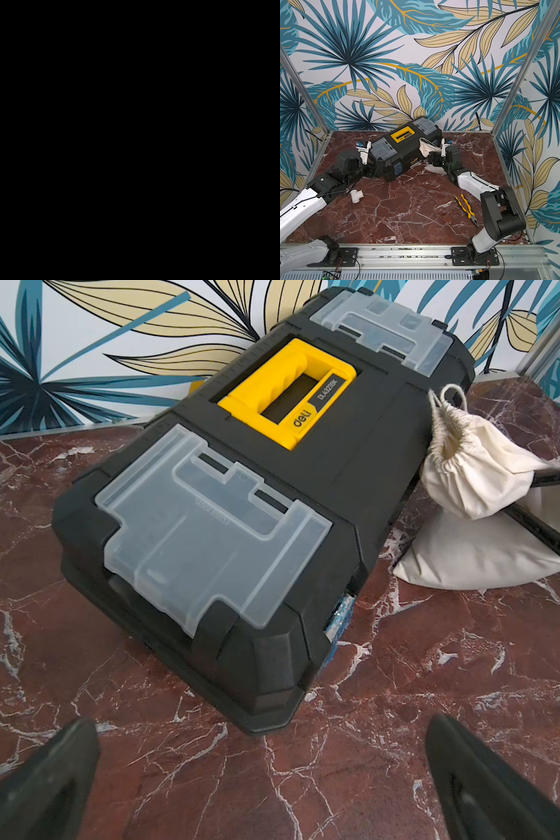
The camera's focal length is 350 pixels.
Q: What's the horizontal offset of the cream cloth drawstring soil bag located at (478, 478) from the tool tip in this view?
A: 163 mm right
Q: Give the along-axis distance from the fingertip plane to the black plastic toolbox located at (250, 547).
A: ~117 mm
Q: Need the left-right offset of the black plastic toolbox located at (250, 547) wrt the fingertips.
A: 7 mm left
Q: Along the gripper's pointing direction, how far is the fingertip plane from the cream cloth drawstring soil bag located at (478, 478)?
A: ~187 mm
